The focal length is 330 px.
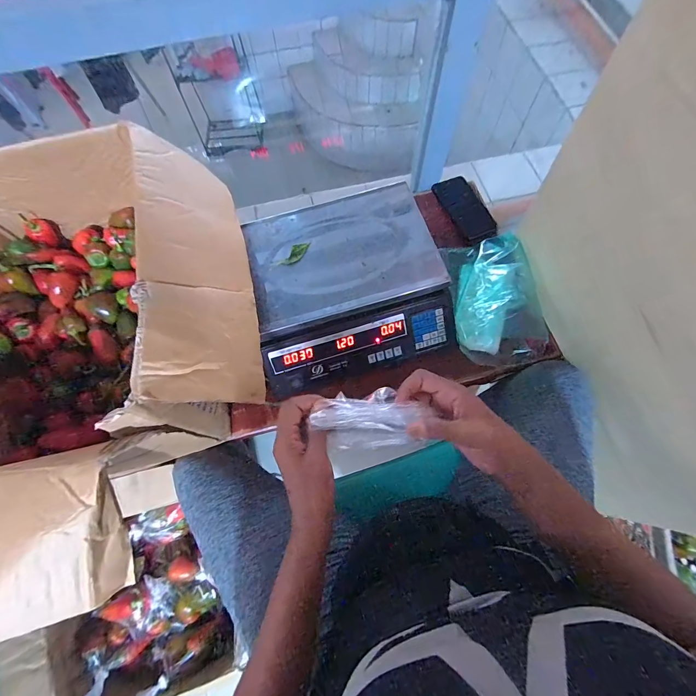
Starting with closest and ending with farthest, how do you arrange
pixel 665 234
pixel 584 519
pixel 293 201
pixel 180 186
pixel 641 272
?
pixel 584 519, pixel 665 234, pixel 641 272, pixel 180 186, pixel 293 201

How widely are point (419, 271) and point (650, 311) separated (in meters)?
0.303

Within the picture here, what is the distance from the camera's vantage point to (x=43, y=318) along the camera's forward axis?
56.8 centimetres

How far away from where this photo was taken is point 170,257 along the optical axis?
16.79 inches

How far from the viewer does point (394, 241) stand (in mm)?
571

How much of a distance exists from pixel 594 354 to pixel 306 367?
1.526 ft

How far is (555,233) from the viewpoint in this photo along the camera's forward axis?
527 millimetres

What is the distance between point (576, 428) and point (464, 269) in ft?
1.132

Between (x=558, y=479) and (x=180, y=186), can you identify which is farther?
(x=180, y=186)

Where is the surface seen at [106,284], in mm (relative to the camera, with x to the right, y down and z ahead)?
(-449, -119, 614)

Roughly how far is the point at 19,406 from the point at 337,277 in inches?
21.65

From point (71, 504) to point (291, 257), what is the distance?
42.9cm

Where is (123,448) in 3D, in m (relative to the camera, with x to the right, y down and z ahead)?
(-0.233, 0.105, 0.342)

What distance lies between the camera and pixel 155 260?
0.411 m

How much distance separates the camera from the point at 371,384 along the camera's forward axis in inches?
23.20

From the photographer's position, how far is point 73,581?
317mm

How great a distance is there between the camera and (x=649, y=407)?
1.480 ft

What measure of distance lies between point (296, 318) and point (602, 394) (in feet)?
1.657

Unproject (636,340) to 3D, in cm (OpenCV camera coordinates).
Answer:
(38.3, -1.1, 43.8)

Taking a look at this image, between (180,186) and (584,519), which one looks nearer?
(584,519)

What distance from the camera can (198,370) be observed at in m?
0.382

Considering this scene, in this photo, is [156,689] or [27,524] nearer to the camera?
[27,524]

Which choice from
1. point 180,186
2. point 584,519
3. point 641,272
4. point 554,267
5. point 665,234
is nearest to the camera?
point 584,519
